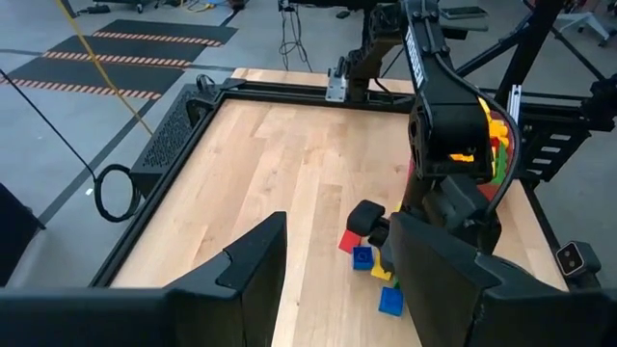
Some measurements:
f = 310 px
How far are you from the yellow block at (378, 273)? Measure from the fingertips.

The distance separating the yellow block at (378, 273) from the fingertips is 16.7 inches.

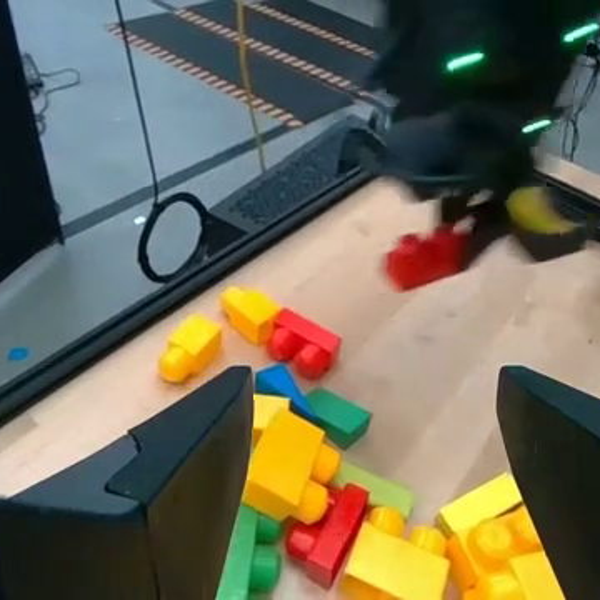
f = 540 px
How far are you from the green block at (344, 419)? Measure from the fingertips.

The distance separating the green block at (344, 419) from the fingertips is 13.3 inches.

